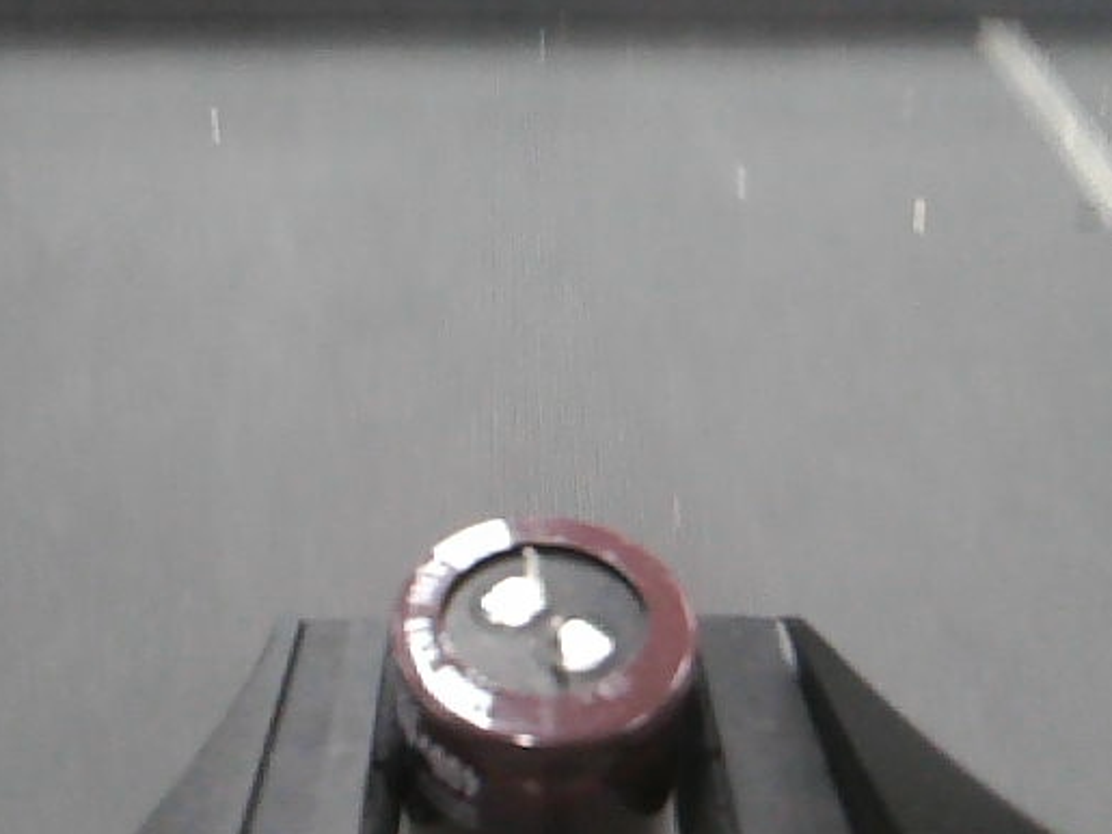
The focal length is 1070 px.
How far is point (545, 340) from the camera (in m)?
0.497
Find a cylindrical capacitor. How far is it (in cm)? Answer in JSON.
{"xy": [543, 634], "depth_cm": 10.2}
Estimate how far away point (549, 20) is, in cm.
71.0
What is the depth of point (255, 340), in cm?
49.3
